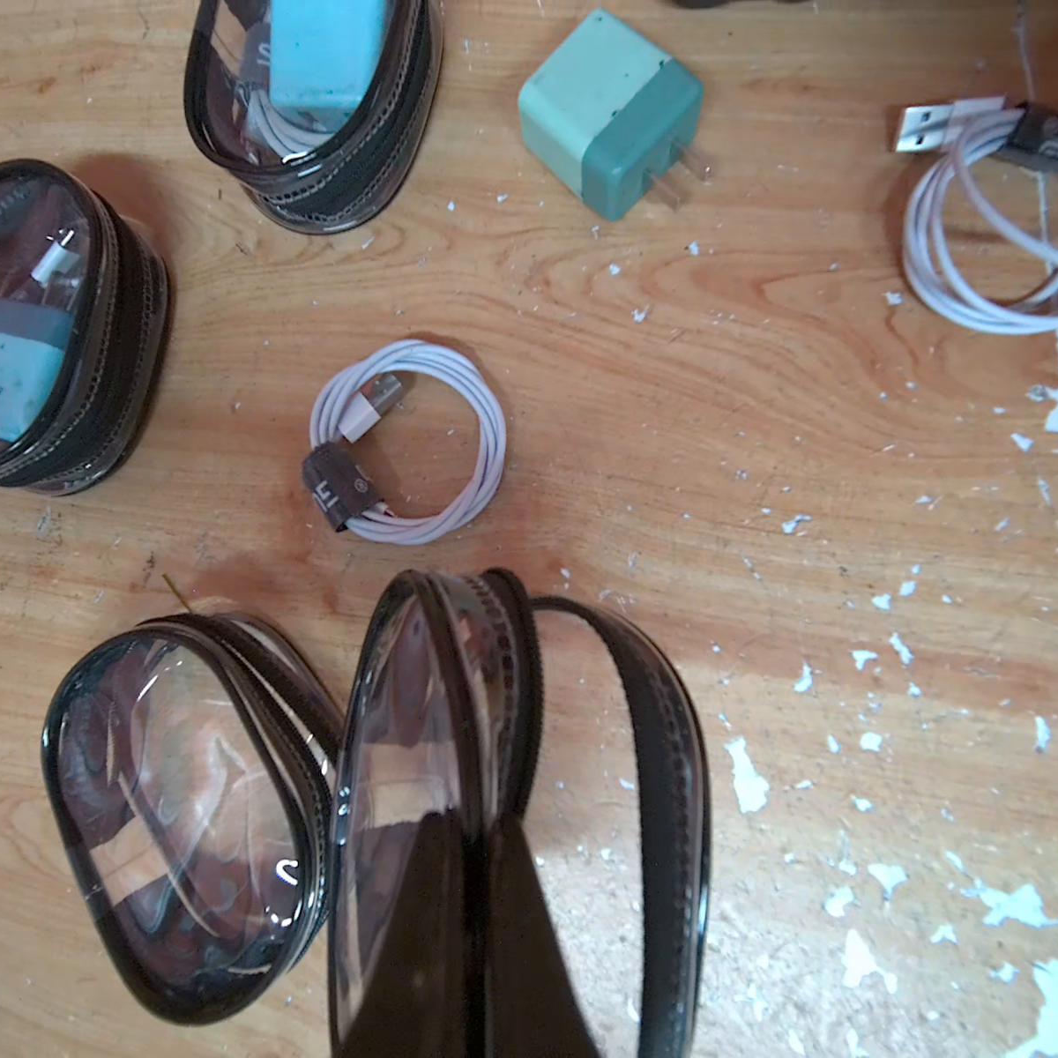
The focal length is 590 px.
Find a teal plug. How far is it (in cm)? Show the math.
Position in the image: (612, 104)
Edges: (550, 57), (670, 167)
Span in pixels = sqrt((670 - 550)**2 + (167 - 57)**2) = 163 px
Real span ~ 5.0 cm
Distance from the camera = focal length * real span / span in pixels = 590 * 5.0 / 163 = 18.1 cm
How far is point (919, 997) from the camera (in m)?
0.167
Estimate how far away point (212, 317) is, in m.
0.226
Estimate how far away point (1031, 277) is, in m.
0.184
